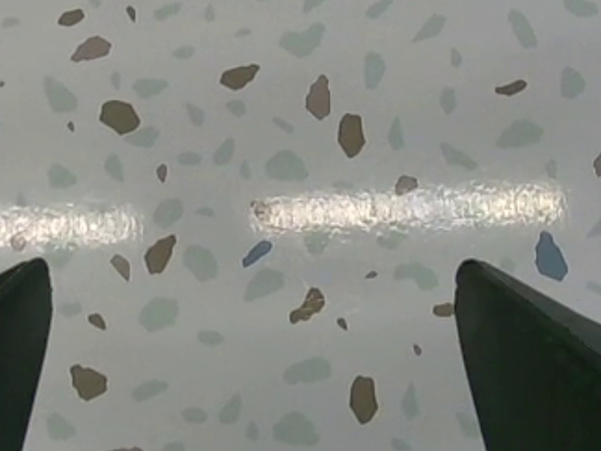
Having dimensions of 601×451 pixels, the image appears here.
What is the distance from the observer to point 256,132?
343 mm

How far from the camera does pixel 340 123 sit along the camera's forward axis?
340mm

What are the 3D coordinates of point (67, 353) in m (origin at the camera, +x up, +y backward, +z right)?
(-0.060, -0.342, -0.110)

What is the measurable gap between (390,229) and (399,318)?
0.04 metres

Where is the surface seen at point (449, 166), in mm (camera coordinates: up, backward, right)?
(27, -334, 67)

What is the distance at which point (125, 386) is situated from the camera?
13.34 inches

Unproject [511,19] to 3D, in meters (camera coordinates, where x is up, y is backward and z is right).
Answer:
(0.095, -0.337, 0.096)

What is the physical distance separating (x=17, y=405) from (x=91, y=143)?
23.9cm

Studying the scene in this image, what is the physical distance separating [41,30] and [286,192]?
15.0 cm

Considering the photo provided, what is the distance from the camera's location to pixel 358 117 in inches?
13.36

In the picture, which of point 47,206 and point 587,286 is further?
point 47,206

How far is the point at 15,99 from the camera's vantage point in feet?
1.17

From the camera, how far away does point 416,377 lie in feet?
1.07

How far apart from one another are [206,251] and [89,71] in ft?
0.35

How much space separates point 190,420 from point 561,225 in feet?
0.61

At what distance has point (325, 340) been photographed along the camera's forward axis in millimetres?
332

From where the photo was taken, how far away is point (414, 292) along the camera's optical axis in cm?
33.1

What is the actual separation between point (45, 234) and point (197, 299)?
0.08 metres

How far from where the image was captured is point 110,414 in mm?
338

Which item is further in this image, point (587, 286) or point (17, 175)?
point (17, 175)
